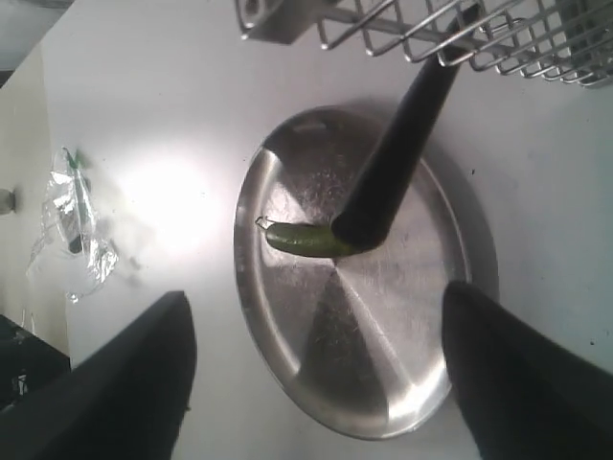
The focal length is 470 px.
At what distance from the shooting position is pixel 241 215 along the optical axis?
1.487ft

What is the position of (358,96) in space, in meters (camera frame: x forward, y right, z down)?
(0.355, 0.040, -0.086)

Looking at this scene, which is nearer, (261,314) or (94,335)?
(261,314)

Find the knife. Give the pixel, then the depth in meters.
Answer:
(398, 154), 0.150 meters

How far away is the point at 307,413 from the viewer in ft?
1.326

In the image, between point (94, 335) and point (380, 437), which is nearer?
point (380, 437)

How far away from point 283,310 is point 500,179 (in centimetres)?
22.8

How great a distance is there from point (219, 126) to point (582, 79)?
0.341 meters

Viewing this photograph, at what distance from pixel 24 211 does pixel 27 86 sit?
0.281 m

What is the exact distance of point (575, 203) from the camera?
251mm

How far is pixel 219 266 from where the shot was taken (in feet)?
1.662

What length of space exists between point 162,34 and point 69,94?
0.345 m

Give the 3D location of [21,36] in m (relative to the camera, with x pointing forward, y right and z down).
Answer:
(1.266, -0.754, -0.463)

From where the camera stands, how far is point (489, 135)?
0.283m

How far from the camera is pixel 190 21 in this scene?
527 millimetres

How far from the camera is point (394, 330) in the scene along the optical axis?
1.108 feet

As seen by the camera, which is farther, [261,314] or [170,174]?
[170,174]

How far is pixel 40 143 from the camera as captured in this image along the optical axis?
38.12 inches
